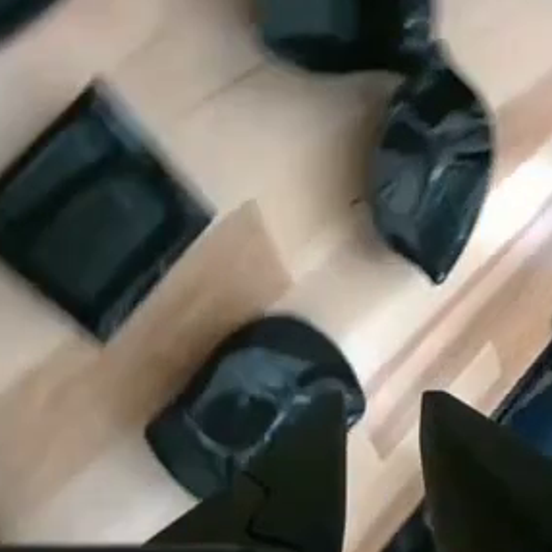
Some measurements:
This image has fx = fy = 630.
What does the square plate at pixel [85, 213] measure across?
roughly 6.0 centimeters

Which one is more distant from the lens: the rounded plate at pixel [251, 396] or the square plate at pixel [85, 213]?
The rounded plate is the farther one.

